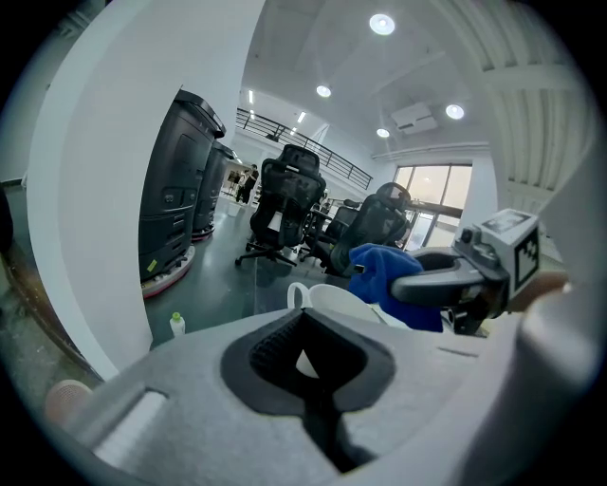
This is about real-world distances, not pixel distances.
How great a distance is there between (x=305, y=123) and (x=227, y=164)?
17.834 ft

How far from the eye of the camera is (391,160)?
18.734 ft

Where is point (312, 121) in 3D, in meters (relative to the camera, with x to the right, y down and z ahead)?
(0.351, -4.954, 4.934)

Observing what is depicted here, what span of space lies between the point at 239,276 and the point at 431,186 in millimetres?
6806

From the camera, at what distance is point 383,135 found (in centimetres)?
473.4

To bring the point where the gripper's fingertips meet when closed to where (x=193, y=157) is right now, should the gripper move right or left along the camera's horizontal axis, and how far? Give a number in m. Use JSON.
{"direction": "left", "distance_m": 0.609}

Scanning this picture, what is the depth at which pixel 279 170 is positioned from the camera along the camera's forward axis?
0.99 m

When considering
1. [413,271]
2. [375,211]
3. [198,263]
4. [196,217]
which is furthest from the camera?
[196,217]

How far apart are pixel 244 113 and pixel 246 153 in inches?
68.96

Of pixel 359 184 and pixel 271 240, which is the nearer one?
pixel 271 240

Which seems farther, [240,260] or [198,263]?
[240,260]

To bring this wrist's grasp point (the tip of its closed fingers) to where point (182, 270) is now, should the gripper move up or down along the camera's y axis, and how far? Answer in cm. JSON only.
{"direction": "down", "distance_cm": 13.5}

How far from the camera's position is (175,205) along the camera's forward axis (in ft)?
1.96

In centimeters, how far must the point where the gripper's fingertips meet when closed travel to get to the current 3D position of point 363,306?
7.3

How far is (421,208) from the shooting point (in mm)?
4560

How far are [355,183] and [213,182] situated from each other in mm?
5758

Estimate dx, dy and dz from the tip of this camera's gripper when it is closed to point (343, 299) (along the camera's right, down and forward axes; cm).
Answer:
(3.6, 1.2, 4.0)

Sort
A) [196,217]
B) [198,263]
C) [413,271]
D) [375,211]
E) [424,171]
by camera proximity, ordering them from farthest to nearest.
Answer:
[424,171]
[196,217]
[198,263]
[375,211]
[413,271]

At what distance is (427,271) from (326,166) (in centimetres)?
616.0

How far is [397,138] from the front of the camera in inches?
185.30

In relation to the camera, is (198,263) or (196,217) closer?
(198,263)

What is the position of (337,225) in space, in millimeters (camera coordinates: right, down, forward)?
(536, -253, 2274)

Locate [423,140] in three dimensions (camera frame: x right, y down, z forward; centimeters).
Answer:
(447.5, -375.9, 376.0)

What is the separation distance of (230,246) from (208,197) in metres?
0.59

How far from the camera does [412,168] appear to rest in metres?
5.17

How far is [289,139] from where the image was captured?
511.6 cm

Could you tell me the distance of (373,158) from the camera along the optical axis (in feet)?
18.46
